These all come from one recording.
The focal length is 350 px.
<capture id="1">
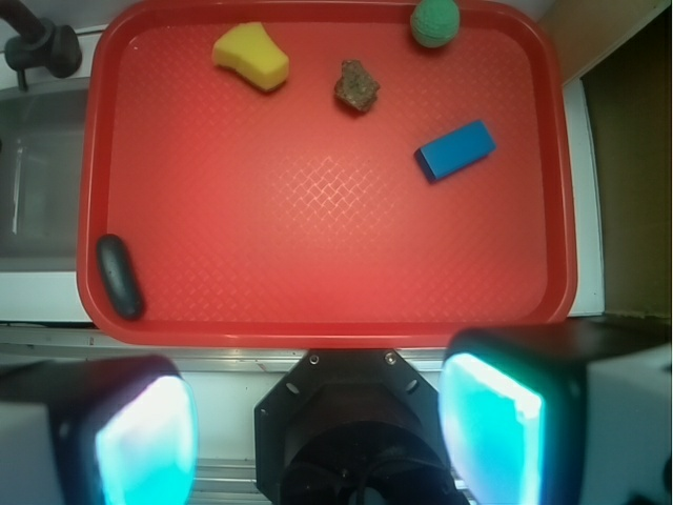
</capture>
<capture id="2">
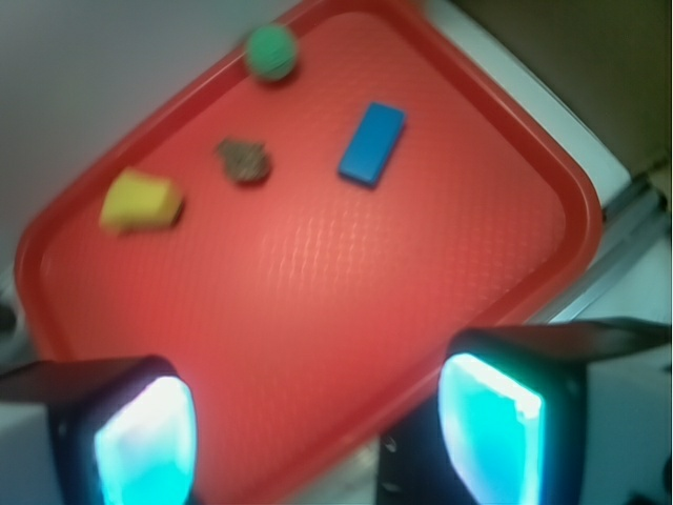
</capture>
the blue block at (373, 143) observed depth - 25.6 centimeters
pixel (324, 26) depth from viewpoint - 29.4 centimeters
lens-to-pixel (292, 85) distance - 28.7 centimeters
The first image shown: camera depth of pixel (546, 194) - 29.6 centimeters
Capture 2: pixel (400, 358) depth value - 24.0 centimeters
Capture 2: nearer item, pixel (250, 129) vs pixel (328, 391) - pixel (328, 391)
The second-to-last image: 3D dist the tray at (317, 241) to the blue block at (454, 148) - 13.8 centimeters
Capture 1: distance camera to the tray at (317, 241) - 28.8 centimeters
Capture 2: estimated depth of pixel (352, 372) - 24.2 centimeters
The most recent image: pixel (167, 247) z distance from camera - 27.6 centimeters
